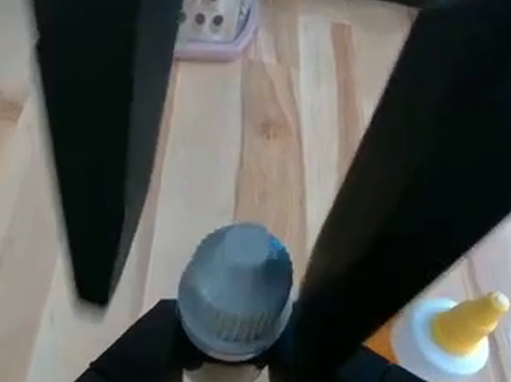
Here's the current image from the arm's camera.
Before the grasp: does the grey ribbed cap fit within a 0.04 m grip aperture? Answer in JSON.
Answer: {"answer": true}
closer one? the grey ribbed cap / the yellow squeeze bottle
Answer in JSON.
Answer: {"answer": "grey ribbed cap"}
